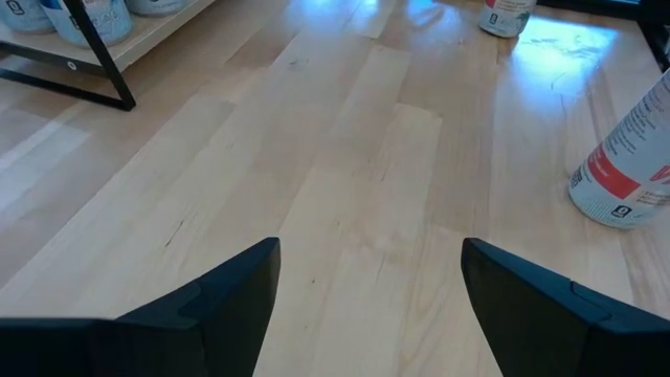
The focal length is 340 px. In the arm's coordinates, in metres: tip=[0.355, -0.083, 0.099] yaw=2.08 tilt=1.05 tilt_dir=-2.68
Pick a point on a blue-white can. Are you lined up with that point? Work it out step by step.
Blue-white can: at (24, 17)
Going straight down, the gripper lands at: (341, 347)
Error right in the image ~ -0.267 m
Error up in the image ~ 0.232 m
Image right, in the arm's axes = (cos(yaw), sin(yaw)) = (cos(2.08), sin(2.08)) = (-0.487, 0.873)
Image up, in the arm's axes = (-sin(yaw), cos(yaw)) = (-0.873, -0.487)
Move = error right * image right + error up * image up = -0.267 * (-0.487, 0.873) + 0.232 * (-0.873, -0.487) = (-0.073, -0.346) m
Target = tip + move = (0.355, -0.083) + (-0.073, -0.346) = (0.282, -0.429) m
Distance to move = sqrt((-0.073)**2 + (-0.346)**2) = 0.354 m
Lined up (within 0.02 m)? 0.354 >= 0.02, so no
